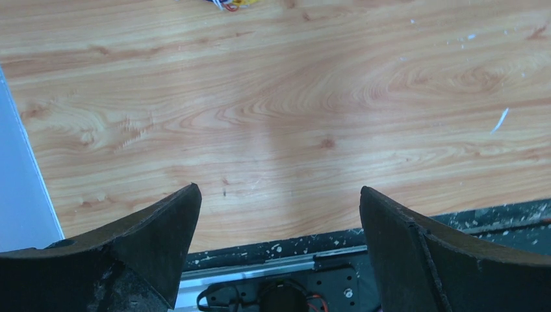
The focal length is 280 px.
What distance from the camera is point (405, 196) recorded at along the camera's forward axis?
1.159 feet

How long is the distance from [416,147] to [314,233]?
0.541ft

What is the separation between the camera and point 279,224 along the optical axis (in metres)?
0.358

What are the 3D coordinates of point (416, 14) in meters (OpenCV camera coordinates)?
(0.148, -0.157, 0.304)

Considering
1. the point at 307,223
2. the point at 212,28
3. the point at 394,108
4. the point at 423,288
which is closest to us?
the point at 423,288

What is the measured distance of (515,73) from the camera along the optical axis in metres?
0.321

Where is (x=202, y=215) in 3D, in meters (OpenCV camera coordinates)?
(-0.098, 0.071, 0.352)

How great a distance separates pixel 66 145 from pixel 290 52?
28.2 cm

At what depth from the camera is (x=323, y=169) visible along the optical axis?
1.123 ft

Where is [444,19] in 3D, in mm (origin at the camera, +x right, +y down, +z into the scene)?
(180, -153, 305)

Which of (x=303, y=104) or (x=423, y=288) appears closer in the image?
(x=423, y=288)

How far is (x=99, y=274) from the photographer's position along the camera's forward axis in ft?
0.218

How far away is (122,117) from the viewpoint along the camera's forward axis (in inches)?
12.65

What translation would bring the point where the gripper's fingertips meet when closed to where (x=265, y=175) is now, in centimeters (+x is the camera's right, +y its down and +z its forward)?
(-1.7, 0.3, 19.3)

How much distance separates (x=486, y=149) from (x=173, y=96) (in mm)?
381

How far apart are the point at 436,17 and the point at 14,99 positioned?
0.478m

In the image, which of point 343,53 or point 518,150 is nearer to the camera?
point 343,53

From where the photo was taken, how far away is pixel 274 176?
1.125ft

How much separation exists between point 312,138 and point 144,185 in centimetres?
21.2

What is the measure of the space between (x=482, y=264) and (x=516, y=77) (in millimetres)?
367

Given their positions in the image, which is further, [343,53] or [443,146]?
[443,146]

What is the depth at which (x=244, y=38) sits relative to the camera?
30.5 centimetres

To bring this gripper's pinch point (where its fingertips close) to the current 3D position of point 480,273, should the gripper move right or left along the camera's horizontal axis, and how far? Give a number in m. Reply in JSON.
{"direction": "right", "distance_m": 0.045}

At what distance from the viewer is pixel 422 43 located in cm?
31.1

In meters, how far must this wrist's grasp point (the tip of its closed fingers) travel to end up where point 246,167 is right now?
0.194

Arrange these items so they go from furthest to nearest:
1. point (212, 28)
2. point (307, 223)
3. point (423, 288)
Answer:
point (307, 223) > point (212, 28) > point (423, 288)

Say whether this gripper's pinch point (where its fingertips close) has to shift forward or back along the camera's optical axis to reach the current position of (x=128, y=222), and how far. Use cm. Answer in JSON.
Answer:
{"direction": "back", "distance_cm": 5.7}
